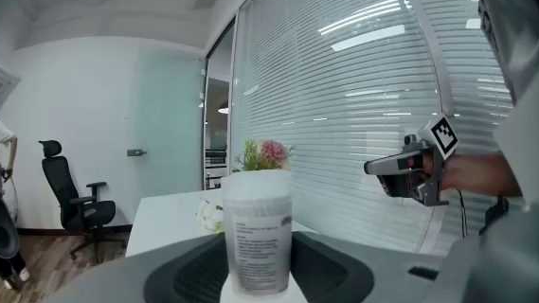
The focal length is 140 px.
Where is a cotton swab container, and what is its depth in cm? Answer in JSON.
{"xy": [259, 233], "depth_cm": 7.6}
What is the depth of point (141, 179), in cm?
139.9
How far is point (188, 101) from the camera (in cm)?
162.2
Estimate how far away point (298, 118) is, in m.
0.574
